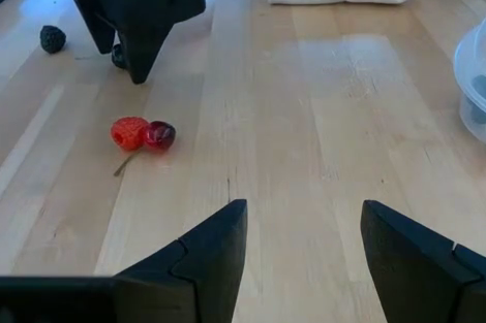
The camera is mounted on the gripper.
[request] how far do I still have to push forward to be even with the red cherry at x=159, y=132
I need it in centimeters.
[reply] Approximately 13.1 centimeters.
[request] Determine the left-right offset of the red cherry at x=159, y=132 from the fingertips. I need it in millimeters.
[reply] 93 millimeters left, approximately.
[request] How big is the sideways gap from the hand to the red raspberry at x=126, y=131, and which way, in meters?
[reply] Estimate: 0.117 meters left.
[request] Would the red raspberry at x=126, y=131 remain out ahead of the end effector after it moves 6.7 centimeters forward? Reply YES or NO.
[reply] YES
